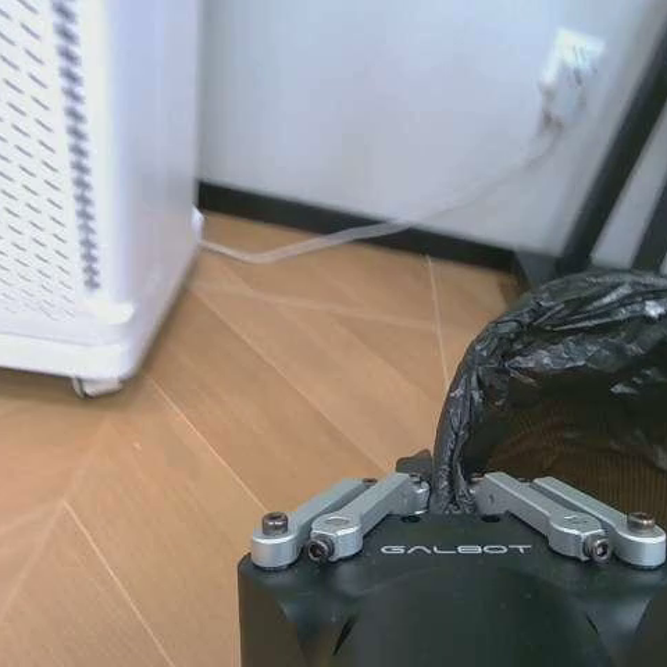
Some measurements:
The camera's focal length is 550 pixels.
Taking depth into account, the tall white perforated appliance at <82, 225> and the wall socket at <573, 59> are 75.1 centimetres apart.
The wall socket has a width of 7.5 centimetres.
Comparing the black bin liner and the tall white perforated appliance, the smaller distance from the camera belongs to the black bin liner.
From the viewpoint of this photo, the wall socket is 85.6 centimetres away.
